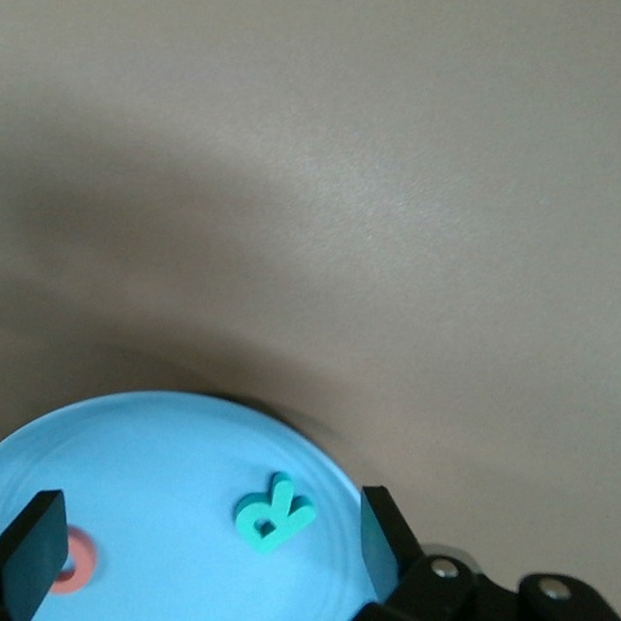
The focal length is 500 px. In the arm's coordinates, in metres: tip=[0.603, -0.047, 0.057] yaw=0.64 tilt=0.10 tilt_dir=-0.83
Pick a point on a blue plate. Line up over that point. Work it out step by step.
Blue plate: pixel (154, 468)
Where the gripper would land: (219, 424)
Error right in the image ≈ -0.030 m
Error up in the image ≈ -0.023 m
Image right, in the arm's axes = (cos(yaw), sin(yaw)) = (cos(0.64), sin(0.64)) = (0.802, 0.597)
Image up, in the arm's axes = (-sin(yaw), cos(yaw)) = (-0.597, 0.802)
Move = error right × image right + error up × image up = -0.030 × (0.802, 0.597) + (-0.023) × (-0.597, 0.802) = (-0.010, -0.036) m
Goal = tip + move = (0.603, -0.047) + (-0.010, -0.036) = (0.593, -0.083) m
Length of the move = √((-0.010)² + (-0.036)²) = 0.037 m
Already lined up (within 0.02 m)? 0.037 ≥ 0.02, so no
